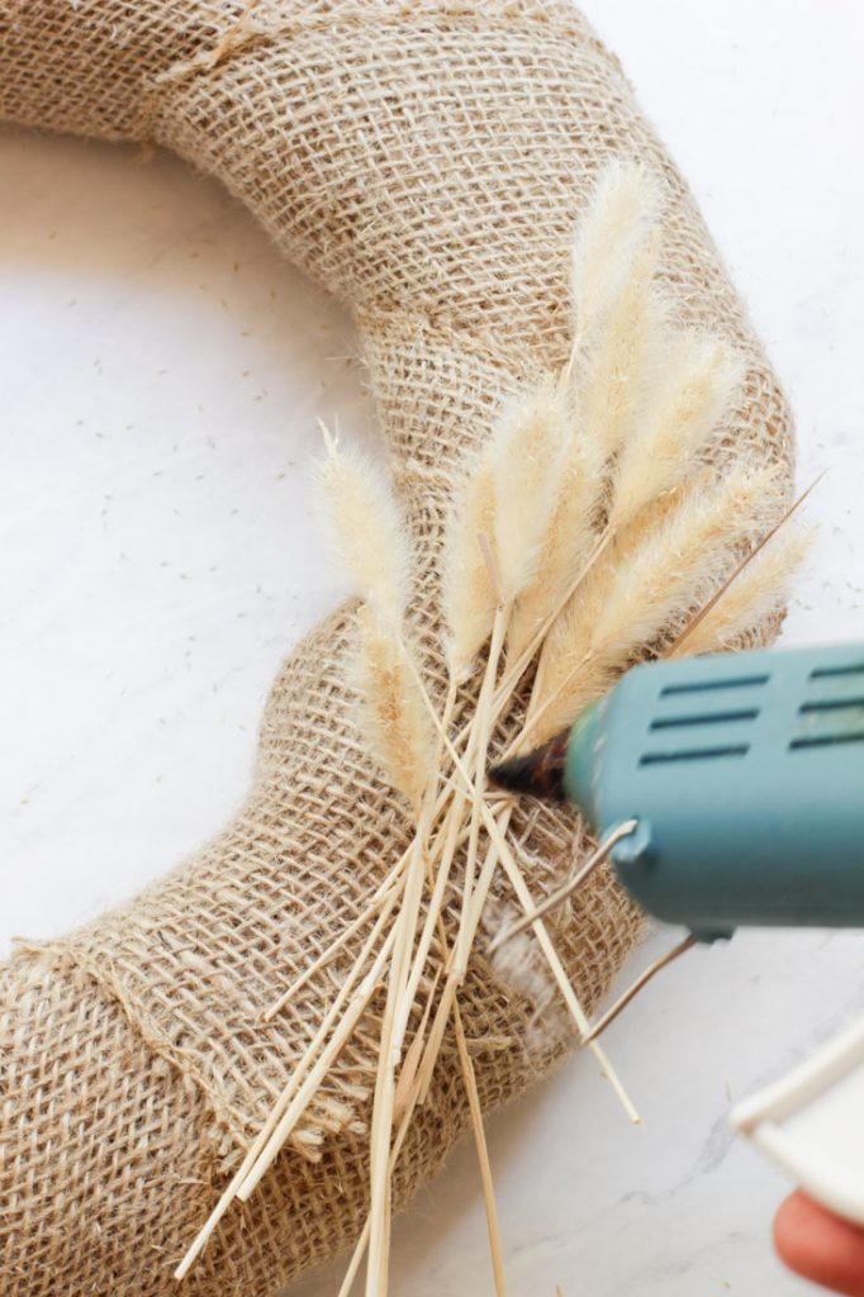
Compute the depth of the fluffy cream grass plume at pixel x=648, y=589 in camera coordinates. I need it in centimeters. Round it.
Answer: Maybe 33 centimeters.
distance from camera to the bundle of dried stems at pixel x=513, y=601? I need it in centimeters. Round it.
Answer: The camera is 35 centimeters from the bundle of dried stems at pixel x=513, y=601.
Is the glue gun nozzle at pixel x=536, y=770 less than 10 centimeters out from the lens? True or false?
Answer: false
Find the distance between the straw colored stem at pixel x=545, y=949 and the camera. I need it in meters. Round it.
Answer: 0.34 meters.
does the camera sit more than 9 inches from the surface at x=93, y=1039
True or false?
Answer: true
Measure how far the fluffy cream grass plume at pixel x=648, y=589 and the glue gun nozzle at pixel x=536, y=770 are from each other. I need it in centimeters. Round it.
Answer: Approximately 4 centimeters.
